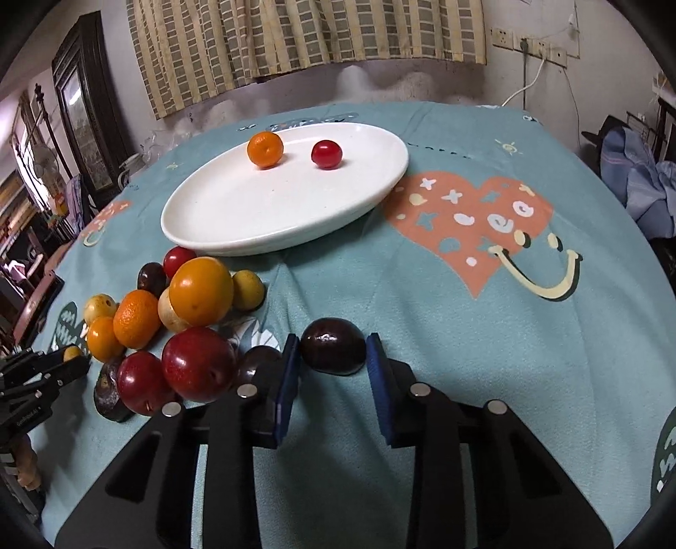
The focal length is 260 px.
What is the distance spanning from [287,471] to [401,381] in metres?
0.069

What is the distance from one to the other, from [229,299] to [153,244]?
0.193 metres

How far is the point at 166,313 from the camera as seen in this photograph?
5.62 inches

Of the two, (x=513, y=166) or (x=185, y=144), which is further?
(x=185, y=144)

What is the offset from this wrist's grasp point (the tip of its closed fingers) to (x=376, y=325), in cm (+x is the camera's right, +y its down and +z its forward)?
(2.1, -1.0, 0.8)

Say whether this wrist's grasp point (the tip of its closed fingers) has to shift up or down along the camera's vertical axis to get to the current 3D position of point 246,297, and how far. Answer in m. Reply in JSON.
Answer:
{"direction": "up", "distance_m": 0.023}

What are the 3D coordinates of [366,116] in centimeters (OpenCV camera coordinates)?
(5.4, -27.6, 38.5)

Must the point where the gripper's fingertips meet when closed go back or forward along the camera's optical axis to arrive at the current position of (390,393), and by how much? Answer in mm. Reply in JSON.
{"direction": "back", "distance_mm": 50}

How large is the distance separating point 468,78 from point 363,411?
1.069m

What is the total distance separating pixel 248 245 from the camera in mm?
156

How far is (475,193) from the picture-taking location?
19.3cm

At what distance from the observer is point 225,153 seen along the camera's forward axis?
30.7 cm

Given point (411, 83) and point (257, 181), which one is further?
point (411, 83)

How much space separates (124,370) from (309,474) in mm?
117

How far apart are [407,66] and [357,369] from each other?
1.024 m

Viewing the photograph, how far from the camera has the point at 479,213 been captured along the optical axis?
17.6 cm

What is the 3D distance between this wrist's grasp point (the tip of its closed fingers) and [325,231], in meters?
0.080

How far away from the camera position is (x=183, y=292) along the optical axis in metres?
0.121

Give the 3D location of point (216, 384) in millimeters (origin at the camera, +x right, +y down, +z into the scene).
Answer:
(-58, 53, 110)

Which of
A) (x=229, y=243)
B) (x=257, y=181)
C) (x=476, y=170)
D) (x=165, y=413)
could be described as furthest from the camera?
(x=257, y=181)

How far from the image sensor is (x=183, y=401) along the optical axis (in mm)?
122

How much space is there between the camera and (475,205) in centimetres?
18.2

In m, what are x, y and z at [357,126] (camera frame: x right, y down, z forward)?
(0.028, -0.187, 0.284)

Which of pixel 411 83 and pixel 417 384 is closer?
pixel 417 384

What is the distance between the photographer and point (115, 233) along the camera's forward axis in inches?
11.60

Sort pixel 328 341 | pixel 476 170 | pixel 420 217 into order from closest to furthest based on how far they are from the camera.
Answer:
pixel 328 341, pixel 420 217, pixel 476 170

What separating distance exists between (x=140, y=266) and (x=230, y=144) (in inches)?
12.47
